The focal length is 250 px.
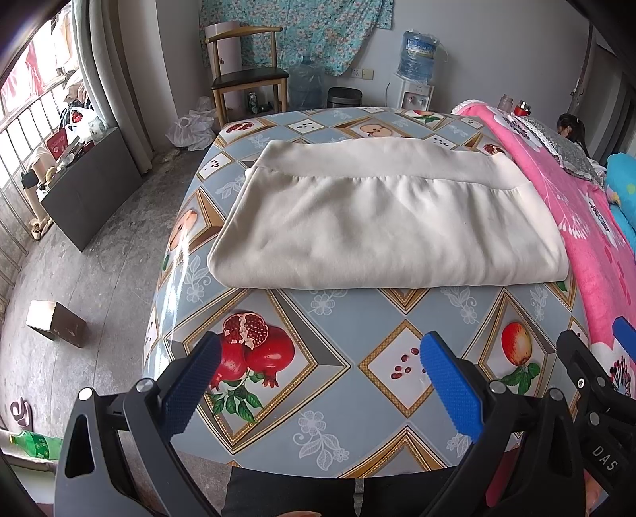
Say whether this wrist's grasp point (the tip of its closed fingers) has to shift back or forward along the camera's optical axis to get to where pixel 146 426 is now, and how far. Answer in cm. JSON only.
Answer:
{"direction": "back", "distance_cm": 8.5}

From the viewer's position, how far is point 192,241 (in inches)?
10.77

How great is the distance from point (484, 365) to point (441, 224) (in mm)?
158

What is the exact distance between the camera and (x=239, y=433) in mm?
163

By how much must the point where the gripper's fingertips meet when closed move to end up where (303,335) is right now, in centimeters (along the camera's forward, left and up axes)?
(8.4, 1.3, -2.6)

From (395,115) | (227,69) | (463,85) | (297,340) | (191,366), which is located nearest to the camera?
(191,366)

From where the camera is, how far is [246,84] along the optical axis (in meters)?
0.931

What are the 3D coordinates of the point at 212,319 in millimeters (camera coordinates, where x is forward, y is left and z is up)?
(220, 103, -50)

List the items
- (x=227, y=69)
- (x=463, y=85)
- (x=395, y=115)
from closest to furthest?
(x=395, y=115)
(x=227, y=69)
(x=463, y=85)

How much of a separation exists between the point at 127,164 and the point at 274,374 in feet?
4.544

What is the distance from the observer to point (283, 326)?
8.64 inches

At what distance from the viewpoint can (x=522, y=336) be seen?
206mm

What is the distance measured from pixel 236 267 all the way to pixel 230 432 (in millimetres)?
150

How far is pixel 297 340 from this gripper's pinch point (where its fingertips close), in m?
0.088

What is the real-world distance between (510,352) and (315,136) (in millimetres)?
462

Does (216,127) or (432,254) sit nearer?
(432,254)

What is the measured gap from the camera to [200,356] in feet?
0.284

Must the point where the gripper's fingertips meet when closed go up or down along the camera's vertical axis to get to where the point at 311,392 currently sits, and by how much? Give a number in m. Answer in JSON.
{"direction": "down", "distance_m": 0.069}

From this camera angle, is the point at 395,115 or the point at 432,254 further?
the point at 395,115

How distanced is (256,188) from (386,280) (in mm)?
183

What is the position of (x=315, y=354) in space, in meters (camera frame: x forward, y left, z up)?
(0.204, 0.002, -0.076)

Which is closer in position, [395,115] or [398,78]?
[395,115]

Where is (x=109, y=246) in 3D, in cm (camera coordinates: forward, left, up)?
(84.1, 98.8, 9.9)

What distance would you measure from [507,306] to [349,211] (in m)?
0.225

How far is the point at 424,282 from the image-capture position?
0.731 feet

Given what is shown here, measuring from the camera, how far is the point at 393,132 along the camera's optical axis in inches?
17.42

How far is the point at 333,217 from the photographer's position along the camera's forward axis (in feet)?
0.830
